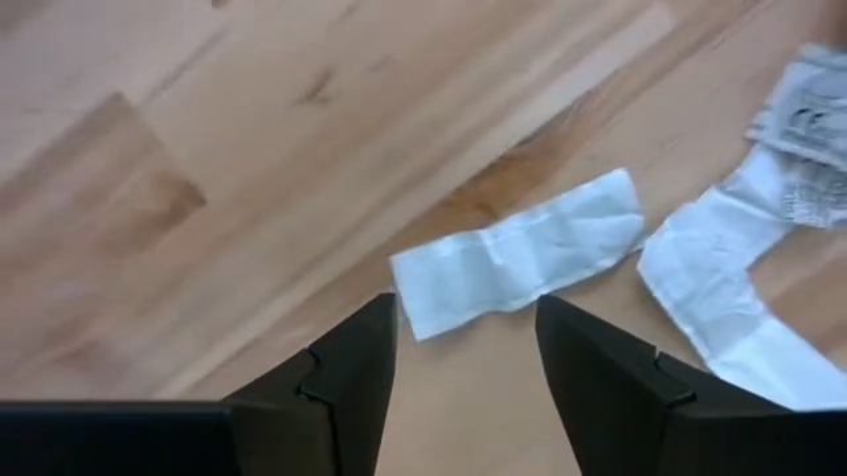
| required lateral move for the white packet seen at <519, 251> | Right |
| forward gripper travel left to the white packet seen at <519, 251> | 3.2 cm |
